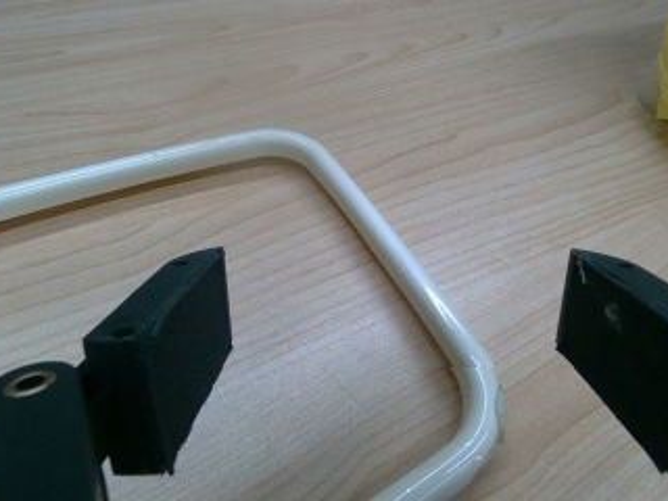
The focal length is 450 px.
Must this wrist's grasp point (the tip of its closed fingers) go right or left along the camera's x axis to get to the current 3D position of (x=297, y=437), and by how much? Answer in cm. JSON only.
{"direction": "left", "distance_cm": 2.4}

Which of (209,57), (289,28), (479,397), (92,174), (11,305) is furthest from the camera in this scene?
(289,28)

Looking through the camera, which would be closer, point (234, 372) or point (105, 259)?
point (234, 372)

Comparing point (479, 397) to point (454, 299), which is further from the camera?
point (454, 299)

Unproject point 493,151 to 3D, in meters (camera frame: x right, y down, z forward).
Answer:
(0.082, -0.051, 0.230)

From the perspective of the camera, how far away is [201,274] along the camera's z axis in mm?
86

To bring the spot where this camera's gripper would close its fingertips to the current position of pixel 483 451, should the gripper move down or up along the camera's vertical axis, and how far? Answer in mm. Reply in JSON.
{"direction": "down", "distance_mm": 46}

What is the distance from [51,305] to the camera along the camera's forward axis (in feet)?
0.507

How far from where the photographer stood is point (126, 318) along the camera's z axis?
0.235 feet

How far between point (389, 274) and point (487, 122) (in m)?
0.127

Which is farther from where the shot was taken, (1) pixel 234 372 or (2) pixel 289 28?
(2) pixel 289 28

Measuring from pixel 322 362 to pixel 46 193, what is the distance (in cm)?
12.1

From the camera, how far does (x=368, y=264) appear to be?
17.6 cm

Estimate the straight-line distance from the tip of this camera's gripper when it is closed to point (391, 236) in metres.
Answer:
0.057

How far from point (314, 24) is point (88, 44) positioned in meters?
0.140

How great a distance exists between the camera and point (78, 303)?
156mm

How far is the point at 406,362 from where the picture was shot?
5.92 inches

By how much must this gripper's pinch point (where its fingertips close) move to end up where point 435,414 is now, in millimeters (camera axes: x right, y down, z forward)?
(18, 43, 26)

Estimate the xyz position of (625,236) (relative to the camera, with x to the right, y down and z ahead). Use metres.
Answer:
(0.130, -0.006, 0.197)

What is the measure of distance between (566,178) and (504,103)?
68mm

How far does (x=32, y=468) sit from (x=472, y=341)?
118 millimetres

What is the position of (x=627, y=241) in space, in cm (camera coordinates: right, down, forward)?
(13.0, -0.4, 19.5)

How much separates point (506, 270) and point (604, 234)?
0.183ft

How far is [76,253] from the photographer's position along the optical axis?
170mm

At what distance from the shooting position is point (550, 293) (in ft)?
0.568

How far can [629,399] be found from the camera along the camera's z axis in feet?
0.248

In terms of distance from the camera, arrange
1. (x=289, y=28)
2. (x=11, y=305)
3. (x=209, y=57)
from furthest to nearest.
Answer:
(x=289, y=28) → (x=209, y=57) → (x=11, y=305)
